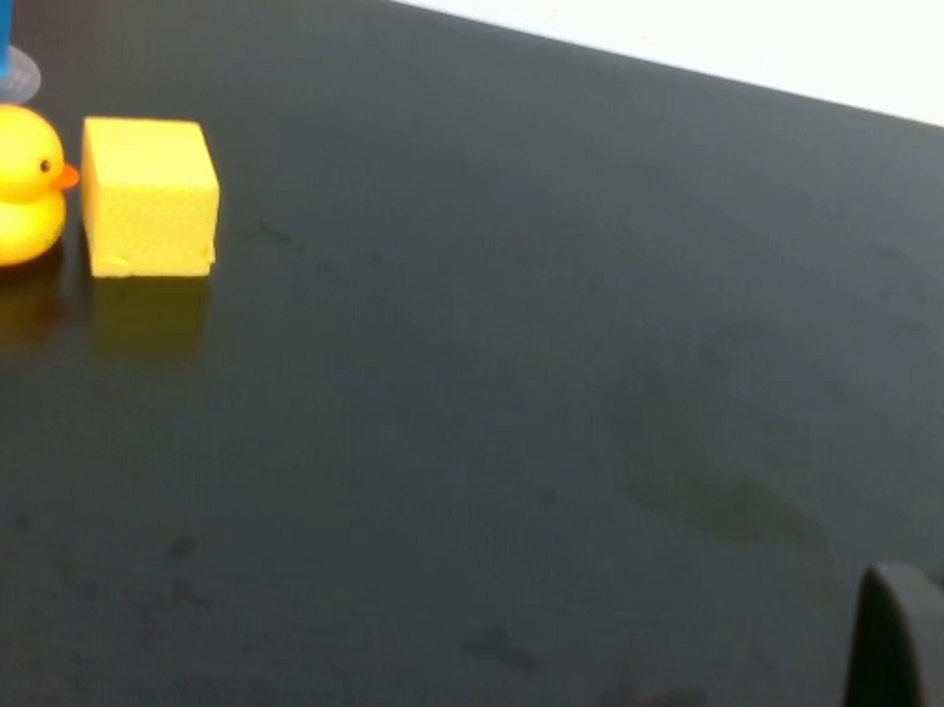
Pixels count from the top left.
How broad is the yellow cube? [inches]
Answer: 2.0
